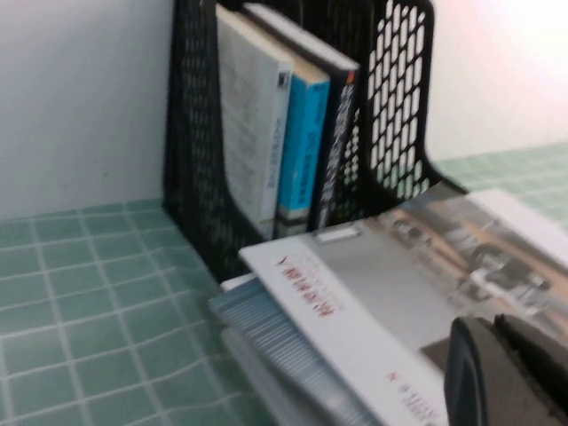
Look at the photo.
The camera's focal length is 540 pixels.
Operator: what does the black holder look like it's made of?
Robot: it looks like plastic or metal with slotted holes in it.
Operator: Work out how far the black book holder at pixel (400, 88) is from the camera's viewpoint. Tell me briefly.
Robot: Roughly 0.591 metres from the viewpoint.
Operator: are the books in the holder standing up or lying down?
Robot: they're standing upright.
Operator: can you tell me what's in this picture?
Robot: a few books stand in a black perforated holder beside a stack of magazines or booklets on a green surface with a grid of lines, with part of a dark gripper at the lower right.
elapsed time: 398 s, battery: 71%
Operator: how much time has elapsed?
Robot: 398 seconds have elapsed.
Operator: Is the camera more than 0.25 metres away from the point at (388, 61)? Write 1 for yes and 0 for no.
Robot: 1
